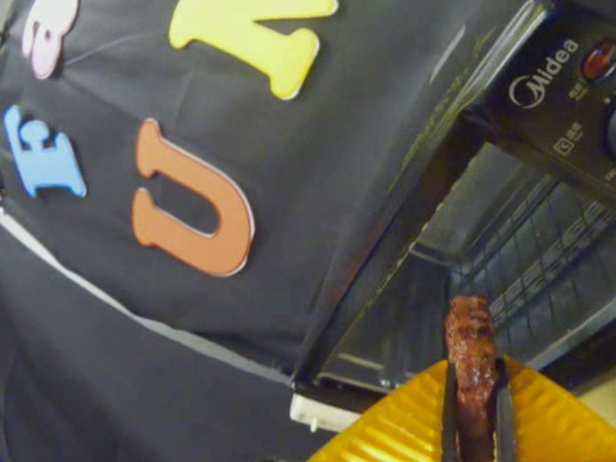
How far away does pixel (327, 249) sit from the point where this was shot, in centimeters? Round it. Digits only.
71
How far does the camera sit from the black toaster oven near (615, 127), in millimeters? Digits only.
97
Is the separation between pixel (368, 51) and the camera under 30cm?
no
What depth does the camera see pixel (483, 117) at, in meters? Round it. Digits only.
0.12
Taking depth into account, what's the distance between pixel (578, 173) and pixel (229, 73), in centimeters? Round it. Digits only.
61
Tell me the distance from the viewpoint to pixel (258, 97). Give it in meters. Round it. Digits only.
0.61
